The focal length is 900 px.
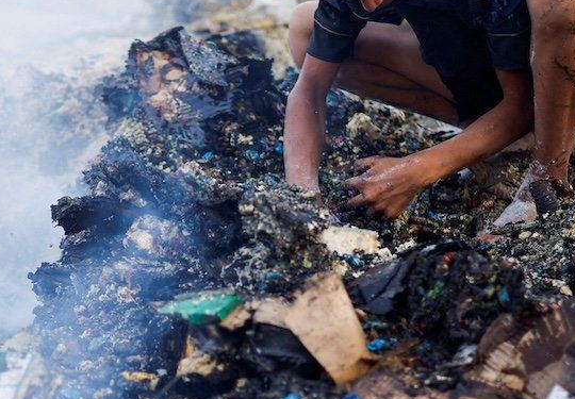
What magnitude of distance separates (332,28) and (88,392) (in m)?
1.48

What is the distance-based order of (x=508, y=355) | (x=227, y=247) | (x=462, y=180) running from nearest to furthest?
1. (x=508, y=355)
2. (x=227, y=247)
3. (x=462, y=180)

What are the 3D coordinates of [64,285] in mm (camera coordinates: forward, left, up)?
(2939, 733, -283)

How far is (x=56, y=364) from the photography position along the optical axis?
245 centimetres

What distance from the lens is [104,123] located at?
403 centimetres

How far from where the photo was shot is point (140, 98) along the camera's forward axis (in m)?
3.75

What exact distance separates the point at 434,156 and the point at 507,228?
34 cm

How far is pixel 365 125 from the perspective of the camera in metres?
3.61

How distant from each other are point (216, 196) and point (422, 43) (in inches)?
36.2

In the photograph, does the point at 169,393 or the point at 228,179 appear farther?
the point at 228,179

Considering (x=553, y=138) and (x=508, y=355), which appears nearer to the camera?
(x=508, y=355)

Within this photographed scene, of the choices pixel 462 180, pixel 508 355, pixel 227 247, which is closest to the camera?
pixel 508 355

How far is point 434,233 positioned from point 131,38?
8.82 feet

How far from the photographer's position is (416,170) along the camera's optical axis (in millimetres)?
2892

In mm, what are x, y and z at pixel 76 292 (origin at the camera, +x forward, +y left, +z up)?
(2854, 674, -296)

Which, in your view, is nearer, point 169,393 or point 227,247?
point 169,393

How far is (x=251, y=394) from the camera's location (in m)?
2.21

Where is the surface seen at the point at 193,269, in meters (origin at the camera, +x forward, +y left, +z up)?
(2.71, 0.29, -0.21)

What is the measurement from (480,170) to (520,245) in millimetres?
506

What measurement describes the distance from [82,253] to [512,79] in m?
1.56

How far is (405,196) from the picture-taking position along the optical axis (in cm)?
292

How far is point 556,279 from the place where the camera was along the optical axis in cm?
267

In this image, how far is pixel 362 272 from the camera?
2571mm
